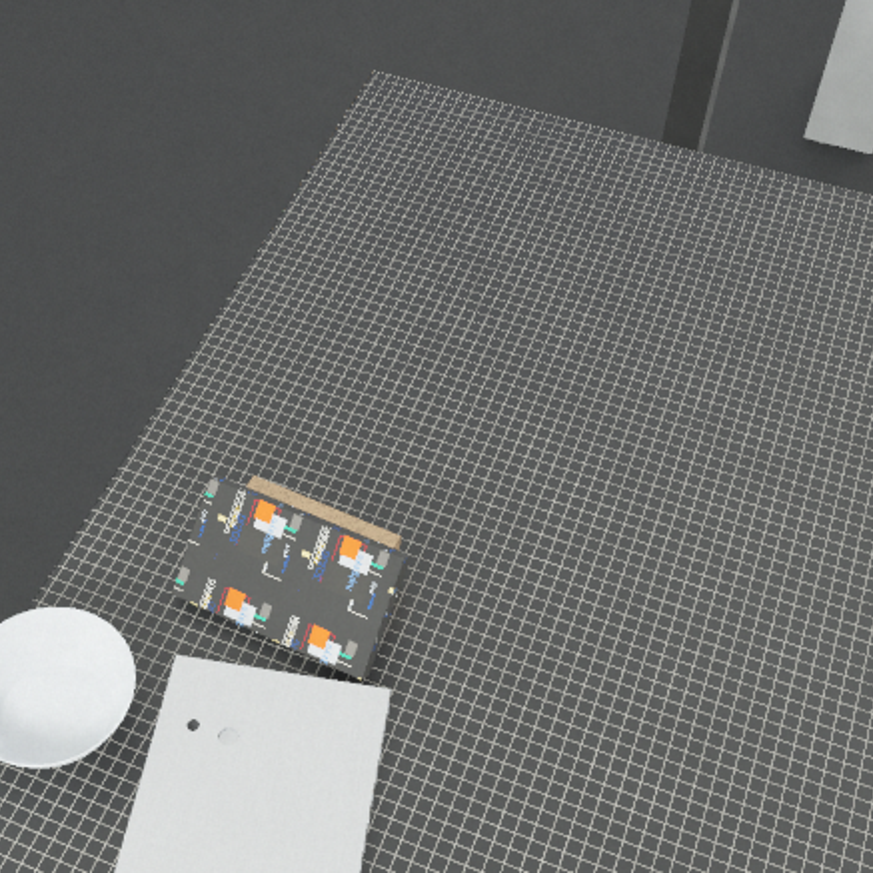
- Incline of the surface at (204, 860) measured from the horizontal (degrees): 0
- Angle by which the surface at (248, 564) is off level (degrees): 44
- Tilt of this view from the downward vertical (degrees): 39
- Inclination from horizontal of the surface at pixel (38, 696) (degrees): 0
